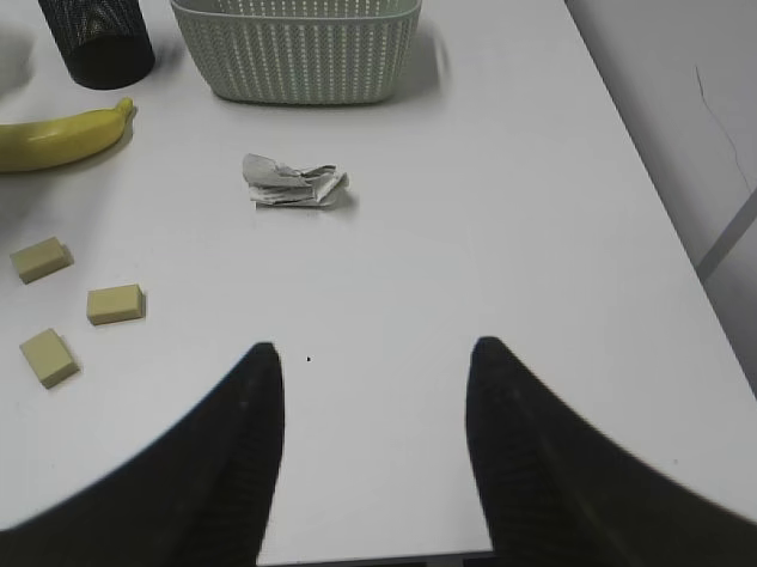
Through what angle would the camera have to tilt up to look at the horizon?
55°.
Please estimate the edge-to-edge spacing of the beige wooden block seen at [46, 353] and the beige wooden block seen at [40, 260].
52 millimeters.
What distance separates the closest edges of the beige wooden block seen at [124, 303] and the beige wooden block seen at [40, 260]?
39 millimeters.
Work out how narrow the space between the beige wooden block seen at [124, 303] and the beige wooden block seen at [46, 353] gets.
19 millimeters.
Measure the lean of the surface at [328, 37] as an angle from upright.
2°.
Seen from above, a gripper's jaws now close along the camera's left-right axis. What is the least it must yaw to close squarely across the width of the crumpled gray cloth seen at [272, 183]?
89°.
